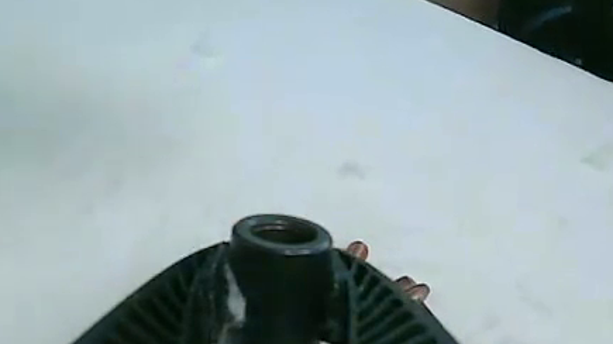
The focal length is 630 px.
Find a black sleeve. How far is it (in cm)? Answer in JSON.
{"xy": [275, 306], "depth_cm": 12.2}
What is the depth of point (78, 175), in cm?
30.4
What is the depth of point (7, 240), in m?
0.27
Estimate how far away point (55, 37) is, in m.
0.41
